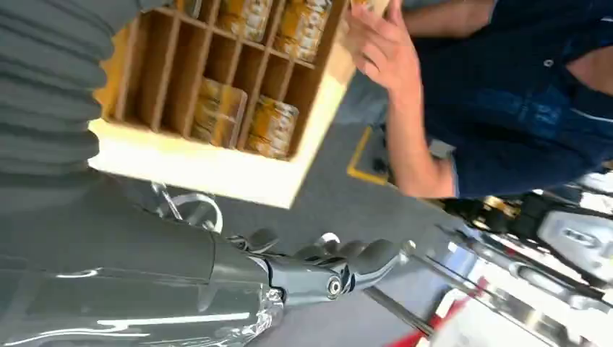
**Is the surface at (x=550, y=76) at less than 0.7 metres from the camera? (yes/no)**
yes

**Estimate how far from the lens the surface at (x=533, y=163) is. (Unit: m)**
0.511

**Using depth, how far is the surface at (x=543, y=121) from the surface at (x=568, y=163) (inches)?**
3.1

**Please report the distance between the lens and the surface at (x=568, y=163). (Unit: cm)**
50.2

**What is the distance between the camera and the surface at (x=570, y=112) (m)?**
0.498

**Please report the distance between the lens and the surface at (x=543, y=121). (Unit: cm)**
51.2

